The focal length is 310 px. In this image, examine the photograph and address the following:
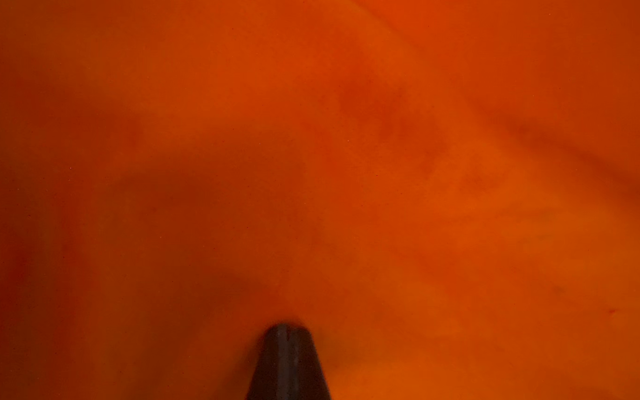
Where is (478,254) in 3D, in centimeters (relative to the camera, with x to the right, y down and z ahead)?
(5.1, 1.6, 11.0)

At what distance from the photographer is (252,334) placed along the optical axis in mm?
92

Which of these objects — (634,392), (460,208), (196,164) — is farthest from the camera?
(634,392)

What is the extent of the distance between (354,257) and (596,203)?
0.280 ft

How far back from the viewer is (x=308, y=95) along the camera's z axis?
0.091 meters

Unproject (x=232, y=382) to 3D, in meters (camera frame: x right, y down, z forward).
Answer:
(-0.025, 0.048, 0.091)

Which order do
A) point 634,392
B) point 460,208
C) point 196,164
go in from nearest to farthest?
point 196,164 → point 460,208 → point 634,392

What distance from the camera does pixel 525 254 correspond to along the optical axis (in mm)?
114

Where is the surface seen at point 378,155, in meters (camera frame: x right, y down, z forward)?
(0.018, -0.013, 0.098)

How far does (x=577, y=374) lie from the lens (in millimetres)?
125

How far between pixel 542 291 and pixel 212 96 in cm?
12.4

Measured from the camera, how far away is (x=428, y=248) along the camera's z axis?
0.106 meters

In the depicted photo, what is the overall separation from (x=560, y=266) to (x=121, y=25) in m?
0.155

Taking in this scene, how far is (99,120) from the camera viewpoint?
7.8 cm

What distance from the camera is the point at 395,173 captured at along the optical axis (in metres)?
0.099

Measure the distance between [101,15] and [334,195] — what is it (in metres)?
0.079

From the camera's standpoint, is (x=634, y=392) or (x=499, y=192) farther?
(x=634, y=392)

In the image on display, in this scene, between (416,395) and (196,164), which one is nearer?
(196,164)

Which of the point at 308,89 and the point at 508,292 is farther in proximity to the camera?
the point at 508,292

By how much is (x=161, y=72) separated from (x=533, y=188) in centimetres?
12.0

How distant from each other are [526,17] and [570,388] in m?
0.120

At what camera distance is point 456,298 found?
0.360ft

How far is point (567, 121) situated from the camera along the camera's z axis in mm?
111
